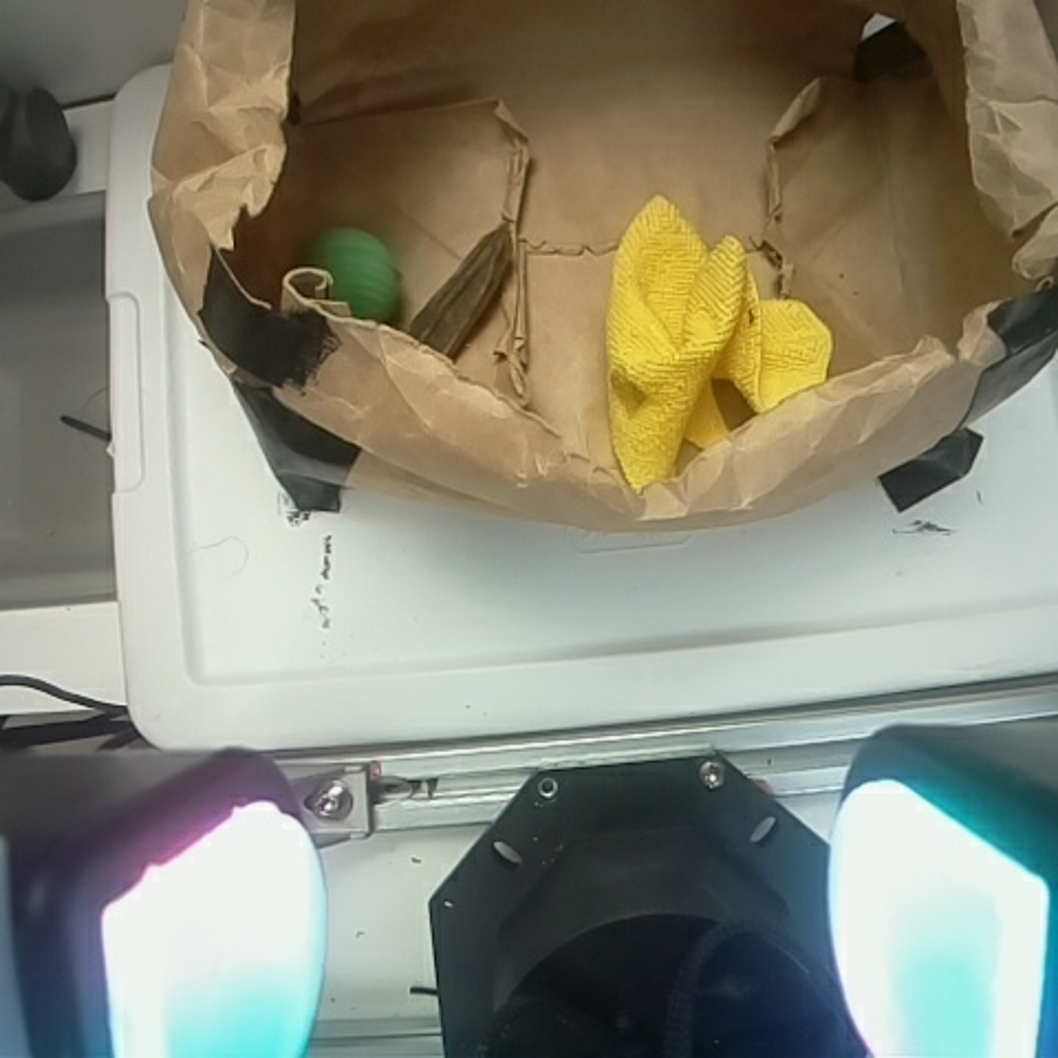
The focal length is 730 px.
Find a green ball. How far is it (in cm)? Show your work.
Position in the image: (358, 263)
Opposite edges: (330, 230), (391, 319)
Size in pixels = √((391 − 330)² + (319 − 230)²) = 108 px
True size ≈ 3.8 cm
Depth = focal length × true size / size in pixels = 730 × 3.8 / 108 = 25.7 cm
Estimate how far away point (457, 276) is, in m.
0.282
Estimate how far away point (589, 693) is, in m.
0.276
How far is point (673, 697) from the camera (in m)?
0.275
